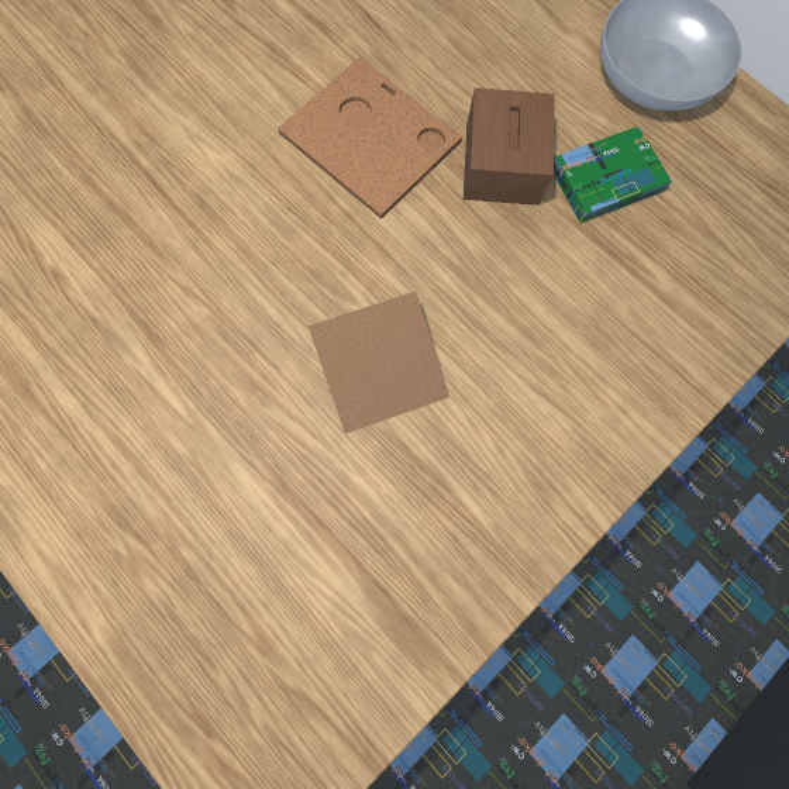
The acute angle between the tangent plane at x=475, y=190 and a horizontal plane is 90°.
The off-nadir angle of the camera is 13°.
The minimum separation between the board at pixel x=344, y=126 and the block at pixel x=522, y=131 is 0.006 m.
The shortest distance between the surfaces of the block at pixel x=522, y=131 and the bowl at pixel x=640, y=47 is 0.087 m.
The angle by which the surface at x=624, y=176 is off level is 0°.
